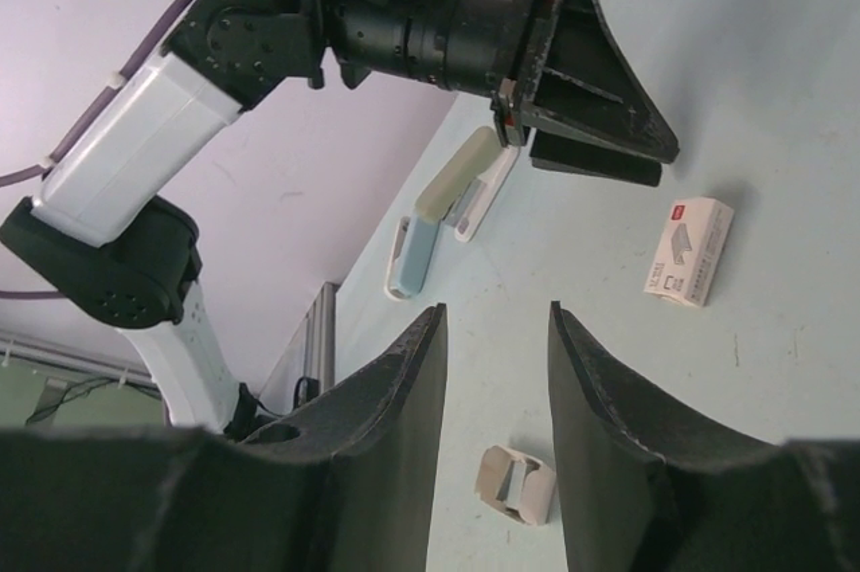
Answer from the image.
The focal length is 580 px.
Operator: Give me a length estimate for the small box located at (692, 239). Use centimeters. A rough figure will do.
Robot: About 5 cm.
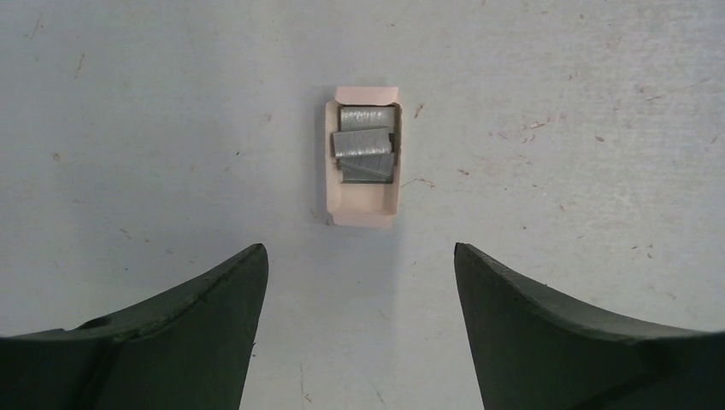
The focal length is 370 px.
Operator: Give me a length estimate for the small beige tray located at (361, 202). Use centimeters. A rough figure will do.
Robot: About 7 cm.
